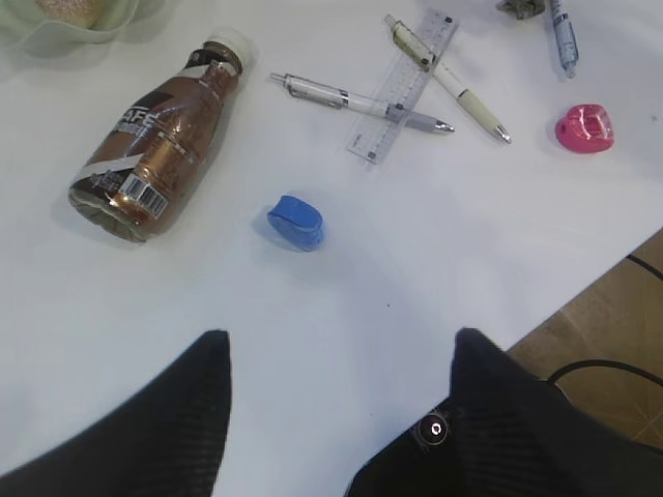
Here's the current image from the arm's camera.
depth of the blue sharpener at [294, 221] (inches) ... 13
